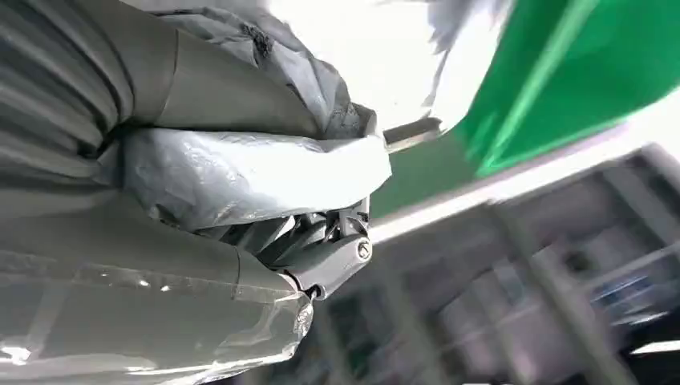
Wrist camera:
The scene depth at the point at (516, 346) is 10 ft.
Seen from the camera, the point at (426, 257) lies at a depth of 11 ft.
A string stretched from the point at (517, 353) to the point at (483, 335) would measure 1 ft.
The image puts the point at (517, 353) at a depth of 10 ft.
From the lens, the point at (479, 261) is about 11 ft away.
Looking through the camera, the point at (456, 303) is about 10 ft away.
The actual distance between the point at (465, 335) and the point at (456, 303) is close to 1 ft.
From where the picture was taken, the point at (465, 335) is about 10 ft away.
